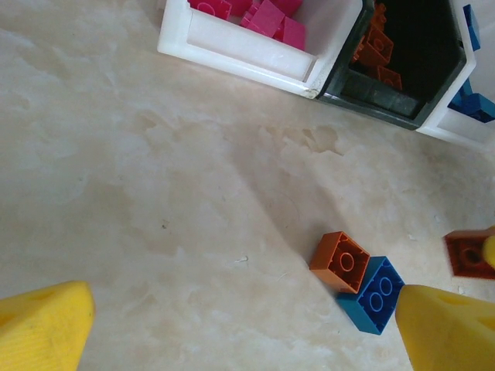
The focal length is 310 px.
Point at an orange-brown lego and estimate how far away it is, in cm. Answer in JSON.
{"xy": [339, 262], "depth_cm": 21.2}
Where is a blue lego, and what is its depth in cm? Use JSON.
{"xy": [370, 308], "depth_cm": 21.5}
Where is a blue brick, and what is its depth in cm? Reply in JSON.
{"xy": [478, 107], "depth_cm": 30.9}
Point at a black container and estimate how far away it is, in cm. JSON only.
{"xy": [428, 56], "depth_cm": 27.2}
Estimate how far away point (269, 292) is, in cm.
20.6
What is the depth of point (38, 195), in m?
0.159
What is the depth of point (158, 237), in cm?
18.2
